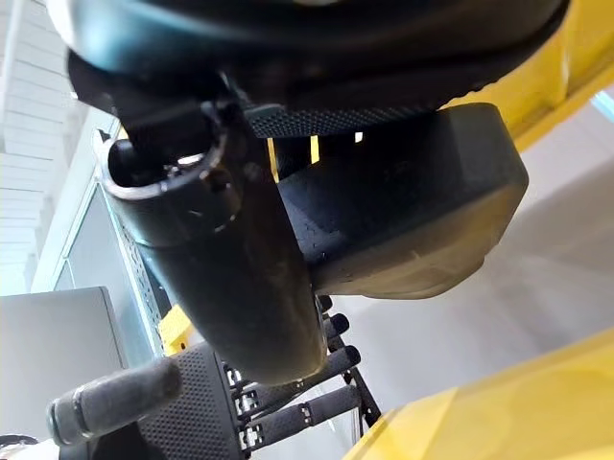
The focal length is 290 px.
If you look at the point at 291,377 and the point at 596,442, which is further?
the point at 596,442

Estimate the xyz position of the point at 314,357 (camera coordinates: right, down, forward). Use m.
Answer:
(0.003, 0.038, 0.091)

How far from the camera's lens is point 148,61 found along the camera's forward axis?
49mm

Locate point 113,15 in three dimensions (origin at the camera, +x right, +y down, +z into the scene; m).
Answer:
(-0.027, -0.032, 0.041)

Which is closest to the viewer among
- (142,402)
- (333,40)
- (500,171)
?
(333,40)

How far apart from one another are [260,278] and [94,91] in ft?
0.153

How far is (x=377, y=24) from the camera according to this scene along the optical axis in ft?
0.151

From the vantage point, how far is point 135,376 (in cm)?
11.7

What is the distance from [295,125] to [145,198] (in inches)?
1.39

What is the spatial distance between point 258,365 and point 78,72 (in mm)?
77

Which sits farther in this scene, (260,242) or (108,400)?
(108,400)

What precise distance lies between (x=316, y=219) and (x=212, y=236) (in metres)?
0.034

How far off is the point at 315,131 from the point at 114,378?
0.419 ft

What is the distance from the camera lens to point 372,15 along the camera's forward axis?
4.4 cm

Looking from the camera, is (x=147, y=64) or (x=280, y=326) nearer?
(x=147, y=64)

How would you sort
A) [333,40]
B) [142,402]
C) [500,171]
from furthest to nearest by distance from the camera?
[142,402] → [500,171] → [333,40]

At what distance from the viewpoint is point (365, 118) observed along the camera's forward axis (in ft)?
0.208

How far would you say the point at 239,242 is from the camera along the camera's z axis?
0.205ft

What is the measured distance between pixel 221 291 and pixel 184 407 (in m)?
0.174

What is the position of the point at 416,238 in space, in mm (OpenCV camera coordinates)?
(29, 0, 76)

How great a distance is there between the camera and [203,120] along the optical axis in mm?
54

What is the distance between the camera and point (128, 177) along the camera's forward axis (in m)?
0.058

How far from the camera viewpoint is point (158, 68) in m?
0.050
